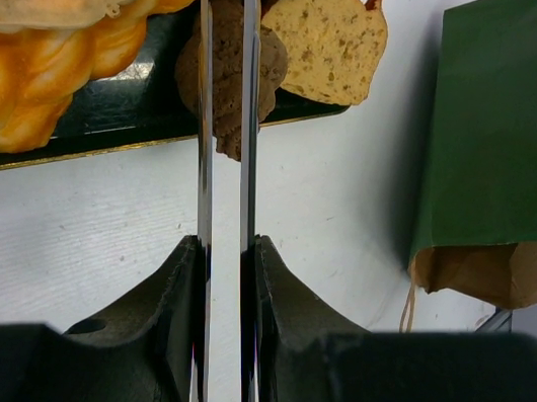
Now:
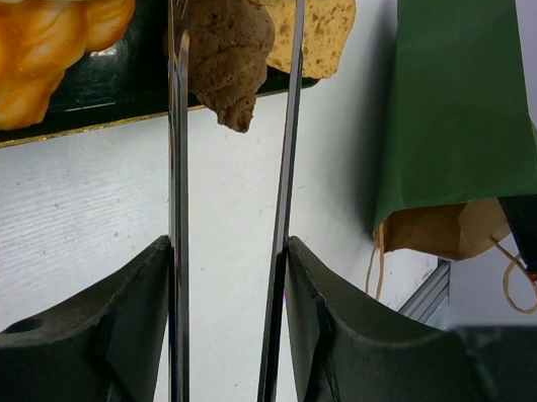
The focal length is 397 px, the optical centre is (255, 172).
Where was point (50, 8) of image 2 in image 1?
[55, 37]
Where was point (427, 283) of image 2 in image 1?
[481, 329]
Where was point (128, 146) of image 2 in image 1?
[138, 170]
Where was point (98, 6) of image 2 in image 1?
[107, 34]
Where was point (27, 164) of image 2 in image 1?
[35, 186]
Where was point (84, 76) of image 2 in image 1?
[94, 101]
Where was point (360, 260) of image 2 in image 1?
[397, 299]
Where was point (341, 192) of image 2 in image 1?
[377, 226]
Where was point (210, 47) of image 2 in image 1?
[215, 73]
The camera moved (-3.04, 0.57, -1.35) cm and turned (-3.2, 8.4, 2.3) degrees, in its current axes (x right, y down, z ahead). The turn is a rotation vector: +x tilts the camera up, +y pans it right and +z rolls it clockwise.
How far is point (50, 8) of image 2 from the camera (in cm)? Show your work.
In image 1: (55, 37)
Lens distortion: small
Without the rotation = (55, 37) rotated by (3.2, -8.4, -2.3) degrees = (-37, 8)
Shift in x = -37 - 50 = -87 px
Pixels from centre = -37 - 255 = -292 px
Depth = (focal length * move right - pixels from centre * move ahead) / shift = (397 * (-3.04) - (-292) * (-1.35)) / (-87) = (-1206.88 - 394.2) / (-87) = -1601.08 / (-87) = 18.4 cm
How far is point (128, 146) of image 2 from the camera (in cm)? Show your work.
In image 1: (138, 170)
Lens distortion: small
Without the rotation = (138, 170) rotated by (3.2, -8.4, -2.3) degrees = (71, 153)
Shift in x = 71 - 128 = -57 px
Pixels from centre = 71 - 255 = -184 px
Depth = (focal length * move right - pixels from centre * move ahead) / shift = (397 * (-3.04) - (-184) * (-1.35)) / (-57) = (-1206.88 - 248.4) / (-57) = -1455.28 / (-57) = 25.5 cm
